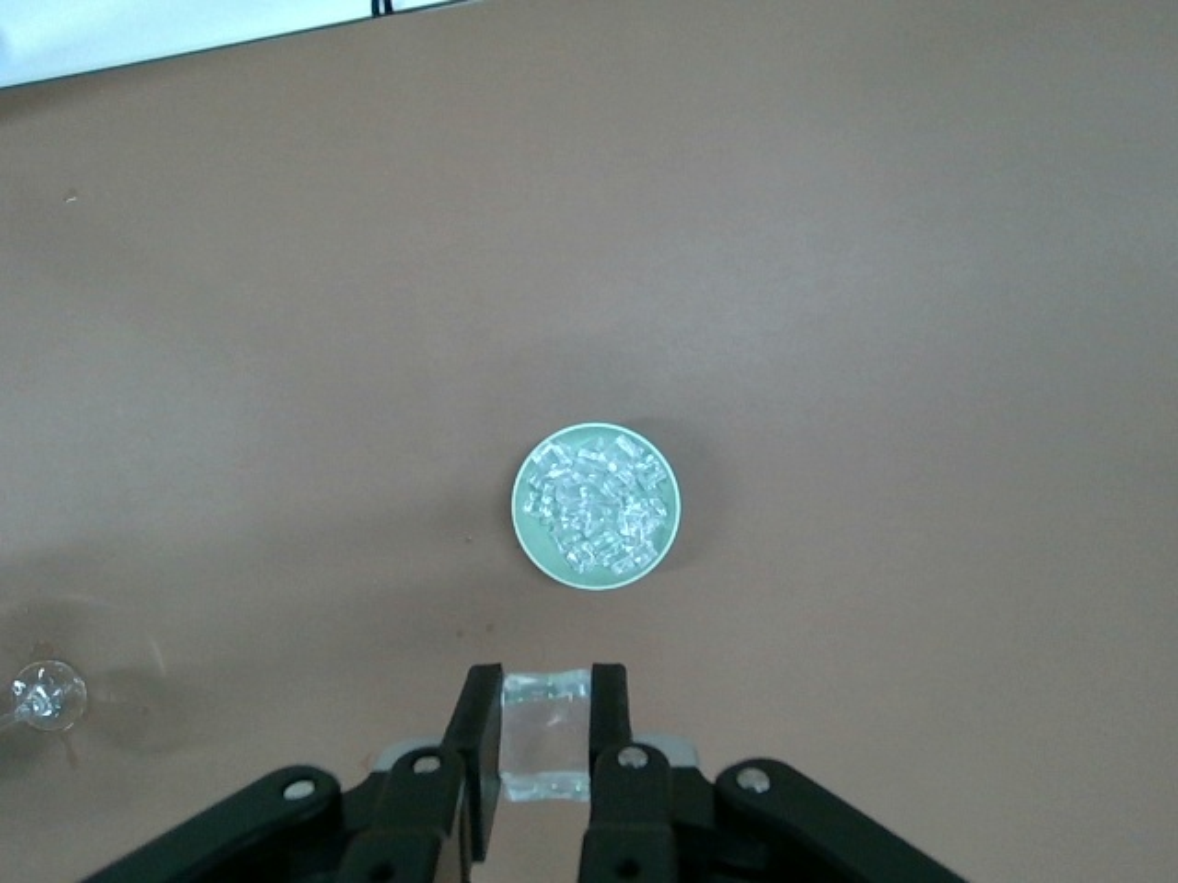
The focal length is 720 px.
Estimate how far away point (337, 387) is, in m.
0.622
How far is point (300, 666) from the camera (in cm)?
64.3
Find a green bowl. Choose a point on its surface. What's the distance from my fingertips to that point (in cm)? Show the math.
Where the fingertips would meet: pixel (546, 703), depth: about 16.4 cm
Green bowl: pixel (597, 506), depth: about 58.3 cm
Ahead = object depth - fingertip depth = 58.3 - 16.4 = 41.9 cm
Right of the fingertips: about 1.4 cm
Down from the fingertips: about -0.9 cm
Total distance = sqrt(ahead^2 + right^2 + down^2) = sqrt(41.9^2 + 1.4^2 + (-0.9)^2) = 41.9 cm
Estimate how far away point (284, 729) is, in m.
0.648
